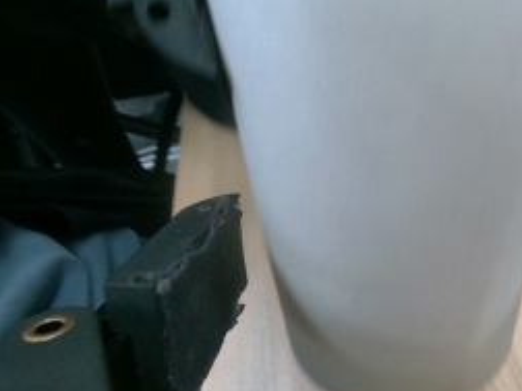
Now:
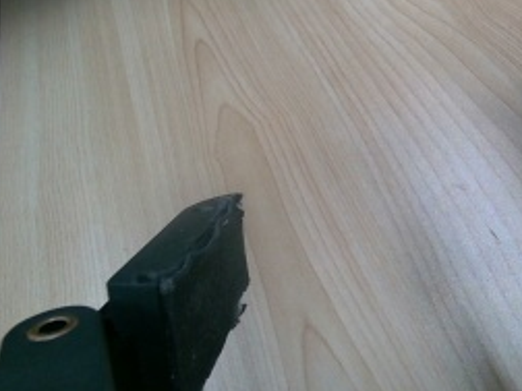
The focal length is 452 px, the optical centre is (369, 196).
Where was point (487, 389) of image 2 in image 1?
out of view
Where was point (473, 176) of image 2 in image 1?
out of view
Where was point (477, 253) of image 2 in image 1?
out of view
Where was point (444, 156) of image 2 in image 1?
out of view
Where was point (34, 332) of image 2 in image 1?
on the gripper
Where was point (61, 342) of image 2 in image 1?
on the gripper
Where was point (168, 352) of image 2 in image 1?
on the gripper
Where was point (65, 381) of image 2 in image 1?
on the gripper
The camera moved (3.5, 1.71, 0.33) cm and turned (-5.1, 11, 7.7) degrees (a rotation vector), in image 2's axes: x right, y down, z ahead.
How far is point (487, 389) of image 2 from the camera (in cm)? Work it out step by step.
Match in image 1: out of view, so can't triangulate
Depth by eye ~ 15.0 cm
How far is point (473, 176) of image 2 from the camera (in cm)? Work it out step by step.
Match in image 1: out of view, so can't triangulate
Depth by eye ~ 19.1 cm
